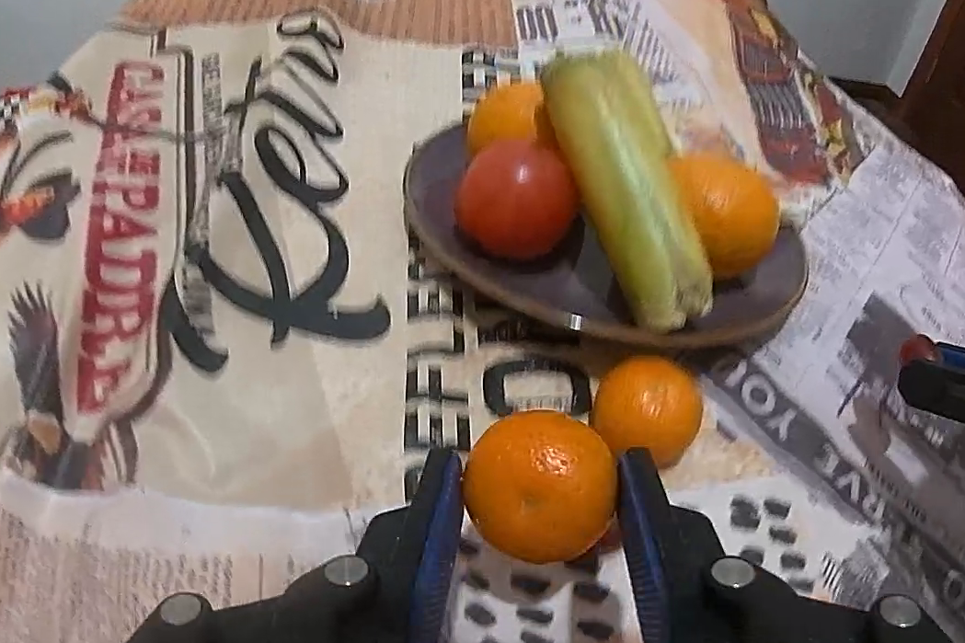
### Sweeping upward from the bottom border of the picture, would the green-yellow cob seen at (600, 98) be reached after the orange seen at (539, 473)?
Yes.

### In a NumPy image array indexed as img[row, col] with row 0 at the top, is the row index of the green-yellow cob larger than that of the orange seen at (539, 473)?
No.

